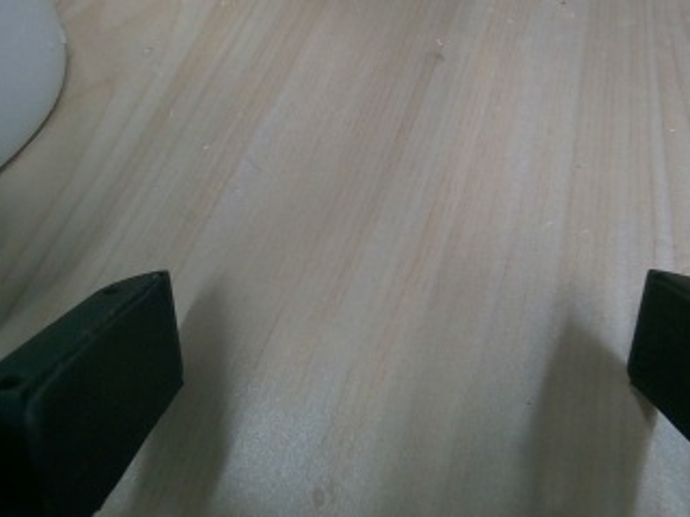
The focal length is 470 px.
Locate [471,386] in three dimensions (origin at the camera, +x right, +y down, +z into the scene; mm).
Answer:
(26, 26, 94)

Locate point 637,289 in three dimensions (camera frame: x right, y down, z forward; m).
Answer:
(0.066, 0.007, 0.103)

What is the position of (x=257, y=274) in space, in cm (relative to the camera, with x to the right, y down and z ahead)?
(-2.0, 0.4, 10.7)

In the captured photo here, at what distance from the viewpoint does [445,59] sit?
5.47 inches

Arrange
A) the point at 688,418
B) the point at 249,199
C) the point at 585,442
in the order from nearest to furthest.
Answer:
the point at 688,418 < the point at 585,442 < the point at 249,199

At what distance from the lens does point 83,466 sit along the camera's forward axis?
6.3cm

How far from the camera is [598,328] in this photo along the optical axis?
0.099 meters

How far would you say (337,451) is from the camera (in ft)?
0.293

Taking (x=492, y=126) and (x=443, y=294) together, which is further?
(x=492, y=126)

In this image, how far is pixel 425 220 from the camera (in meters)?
0.113

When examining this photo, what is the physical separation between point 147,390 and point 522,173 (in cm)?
9.9

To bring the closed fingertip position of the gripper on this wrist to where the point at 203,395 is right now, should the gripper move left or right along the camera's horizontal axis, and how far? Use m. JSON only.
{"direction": "left", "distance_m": 0.041}

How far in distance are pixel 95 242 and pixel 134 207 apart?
1.2 cm

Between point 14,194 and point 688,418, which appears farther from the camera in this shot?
point 14,194

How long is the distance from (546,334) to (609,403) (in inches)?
0.69

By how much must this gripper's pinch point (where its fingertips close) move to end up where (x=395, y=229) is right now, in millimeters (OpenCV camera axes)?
(-1, -14, -2)

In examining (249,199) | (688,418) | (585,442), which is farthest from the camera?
(249,199)

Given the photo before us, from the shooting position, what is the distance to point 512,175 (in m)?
0.118

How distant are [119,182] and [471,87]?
99 millimetres

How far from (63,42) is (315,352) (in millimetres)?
113

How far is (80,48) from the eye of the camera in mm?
143

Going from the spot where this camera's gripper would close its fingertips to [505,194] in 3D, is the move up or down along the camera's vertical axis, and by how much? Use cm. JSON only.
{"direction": "up", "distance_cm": 2.3}

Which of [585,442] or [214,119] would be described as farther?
[214,119]

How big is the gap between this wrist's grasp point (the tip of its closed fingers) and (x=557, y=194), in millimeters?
47

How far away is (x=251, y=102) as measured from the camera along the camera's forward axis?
0.131m

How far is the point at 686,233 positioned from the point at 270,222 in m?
0.100

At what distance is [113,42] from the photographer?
0.144 meters
